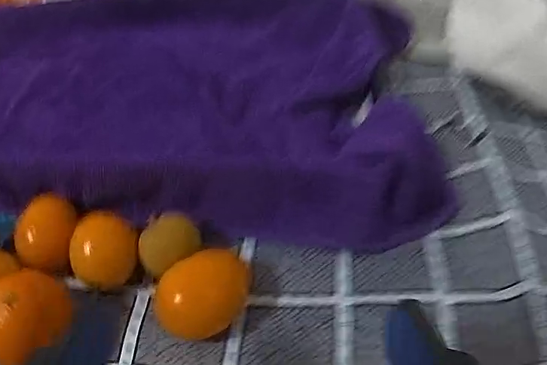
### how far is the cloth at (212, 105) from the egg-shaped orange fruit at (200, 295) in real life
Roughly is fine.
I'd say 0.14 meters.

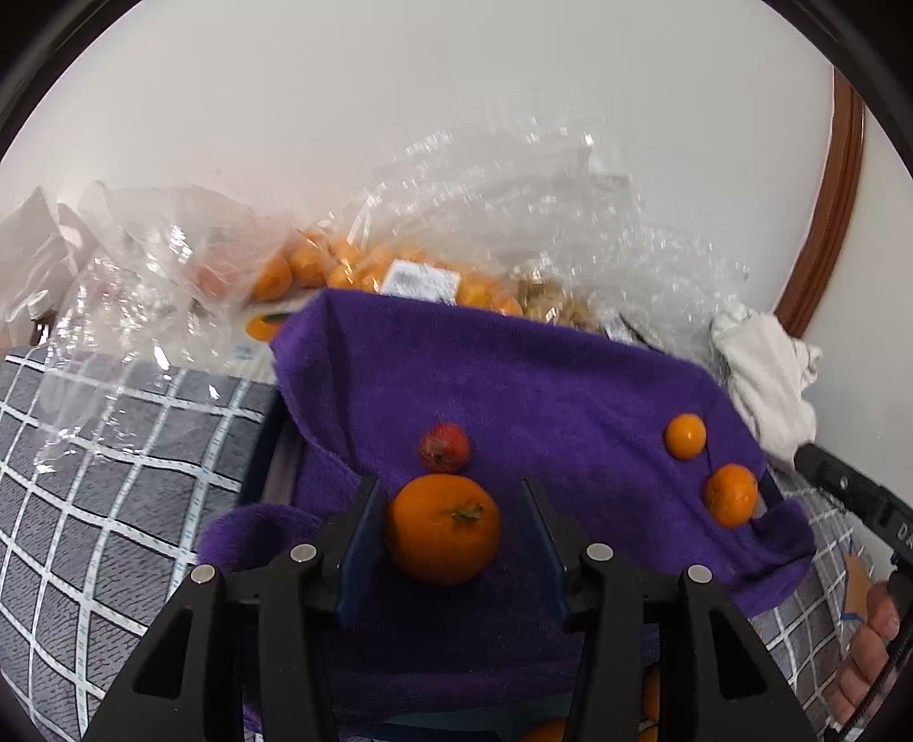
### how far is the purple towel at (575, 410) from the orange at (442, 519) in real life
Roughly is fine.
I'd say 0.15 meters.

